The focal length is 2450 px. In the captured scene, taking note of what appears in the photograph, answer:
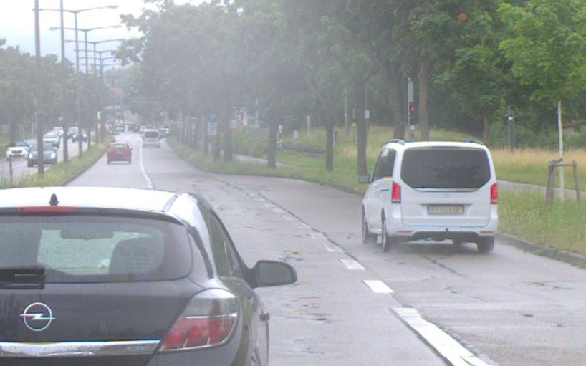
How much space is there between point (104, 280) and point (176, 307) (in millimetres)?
291

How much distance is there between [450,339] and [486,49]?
1548 inches

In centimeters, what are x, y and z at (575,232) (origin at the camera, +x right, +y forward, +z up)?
(488, 4231, -85)

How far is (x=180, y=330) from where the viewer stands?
887 cm

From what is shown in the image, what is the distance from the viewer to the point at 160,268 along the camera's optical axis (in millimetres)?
9178

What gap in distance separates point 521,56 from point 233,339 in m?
53.9

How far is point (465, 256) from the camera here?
37.9m

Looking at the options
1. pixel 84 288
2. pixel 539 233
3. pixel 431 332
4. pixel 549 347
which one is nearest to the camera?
pixel 84 288

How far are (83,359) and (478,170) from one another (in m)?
31.9

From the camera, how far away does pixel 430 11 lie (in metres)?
74.1

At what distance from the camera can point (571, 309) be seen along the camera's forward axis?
1037 inches

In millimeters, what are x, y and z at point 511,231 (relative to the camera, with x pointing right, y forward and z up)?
(3614, 40549, -800)

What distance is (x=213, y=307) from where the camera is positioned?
29.3 feet

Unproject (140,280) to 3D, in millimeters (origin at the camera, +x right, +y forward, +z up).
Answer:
(-549, 8861, -350)

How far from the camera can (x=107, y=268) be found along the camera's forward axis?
893cm

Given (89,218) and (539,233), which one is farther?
(539,233)

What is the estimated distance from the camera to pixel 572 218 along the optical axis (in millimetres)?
43395

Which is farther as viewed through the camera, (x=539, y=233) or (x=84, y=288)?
(x=539, y=233)

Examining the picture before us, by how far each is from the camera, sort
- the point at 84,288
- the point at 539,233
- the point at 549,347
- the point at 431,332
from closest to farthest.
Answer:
1. the point at 84,288
2. the point at 549,347
3. the point at 431,332
4. the point at 539,233

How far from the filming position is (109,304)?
8.83 m

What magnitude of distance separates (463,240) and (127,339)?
31819mm

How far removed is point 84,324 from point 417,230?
31.7 meters
